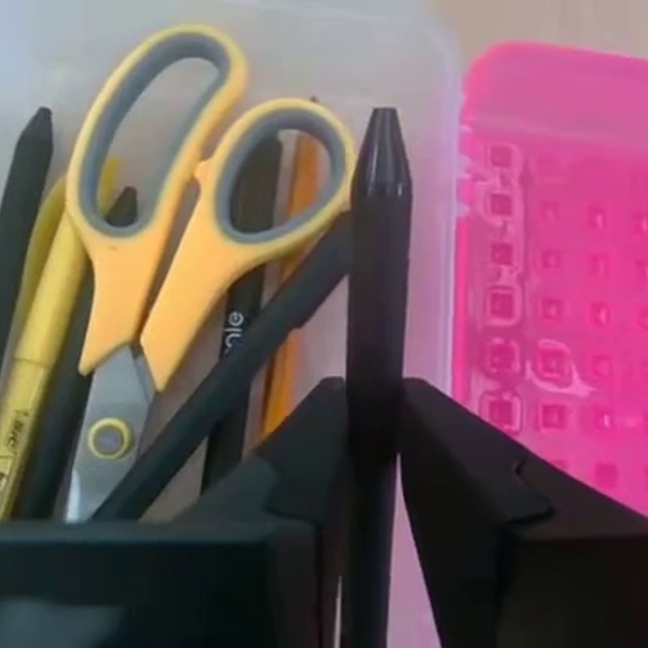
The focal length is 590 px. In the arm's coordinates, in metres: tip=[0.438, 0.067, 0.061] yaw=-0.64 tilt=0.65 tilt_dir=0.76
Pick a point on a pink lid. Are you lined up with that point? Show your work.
Pink lid: at (641, 290)
Where the gripper would land if lowered vertically: (371, 421)
Error right in the picture ≈ 0.106 m
Error up in the picture ≈ 0.052 m
Picture right, in the arm's axes = (cos(yaw), sin(yaw)) = (cos(-0.64), sin(-0.64)) = (0.802, -0.597)
Picture up, in the arm's axes = (-sin(yaw), cos(yaw)) = (0.597, 0.802)
Move = error right · picture right + error up · picture up = 0.106 · (0.802, -0.597) + 0.052 · (0.597, 0.802) = (0.116, -0.022) m
New position = tip + move = (0.438, 0.067) + (0.116, -0.022) = (0.554, 0.045) m
Length of the move = √(0.116² + (-0.022)²) = 0.118 m
Lined up (within 0.02 m)? 0.118 ≥ 0.02, so no
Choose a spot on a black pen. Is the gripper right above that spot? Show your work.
Black pen: at (375, 270)
Where the gripper would land if lowered vertically: (371, 421)
Error right in the picture ≈ -0.005 m
Error up in the picture ≈ 0.020 m
Picture right, in the arm's axes = (cos(yaw), sin(yaw)) = (cos(-0.64), sin(-0.64)) = (0.802, -0.597)
Picture up, in the arm's axes = (-sin(yaw), cos(yaw)) = (0.597, 0.802)
Move = error right · picture right + error up · picture up = -0.005 · (0.802, -0.597) + 0.020 · (0.597, 0.802) = (0.008, 0.019) m
New position = tip + move = (0.438, 0.067) + (0.008, 0.019) = (0.446, 0.086) m
Length of the move = √(0.008² + 0.019²) = 0.021 m
Lined up (within 0.02 m)? 0.021 ≥ 0.02, so no
